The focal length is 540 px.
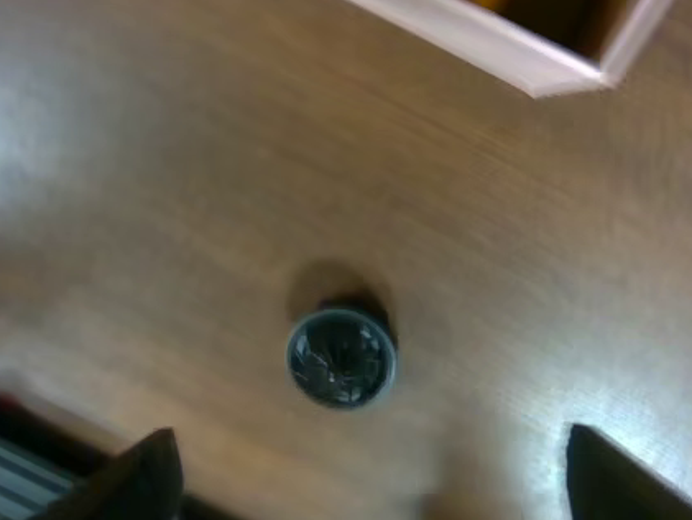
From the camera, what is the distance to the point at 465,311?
0.253 meters

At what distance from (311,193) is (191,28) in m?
0.090

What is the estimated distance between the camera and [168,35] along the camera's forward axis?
241 mm

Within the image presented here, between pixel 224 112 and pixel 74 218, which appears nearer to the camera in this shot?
pixel 224 112

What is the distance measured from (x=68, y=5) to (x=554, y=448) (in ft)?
1.030

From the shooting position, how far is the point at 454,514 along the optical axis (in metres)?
0.286

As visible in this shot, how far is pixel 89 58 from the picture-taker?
0.250 metres

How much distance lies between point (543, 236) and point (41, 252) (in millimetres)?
254

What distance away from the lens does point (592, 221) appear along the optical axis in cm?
23.1

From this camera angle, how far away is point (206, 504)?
1.031 ft

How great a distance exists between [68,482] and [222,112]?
23.4 centimetres

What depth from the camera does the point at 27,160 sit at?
0.270 meters

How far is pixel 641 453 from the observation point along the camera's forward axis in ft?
0.846

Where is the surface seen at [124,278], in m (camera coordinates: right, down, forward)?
(-0.115, 0.010, 0.280)

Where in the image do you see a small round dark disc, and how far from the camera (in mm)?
(342, 357), 246 mm

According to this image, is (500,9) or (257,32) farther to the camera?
(257,32)

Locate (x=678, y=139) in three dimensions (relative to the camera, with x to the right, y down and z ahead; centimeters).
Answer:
(13.7, -5.0, 21.6)

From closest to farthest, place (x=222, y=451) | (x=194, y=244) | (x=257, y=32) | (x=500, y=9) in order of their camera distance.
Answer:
(x=500, y=9) < (x=257, y=32) < (x=194, y=244) < (x=222, y=451)

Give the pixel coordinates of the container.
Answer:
(495, 41)
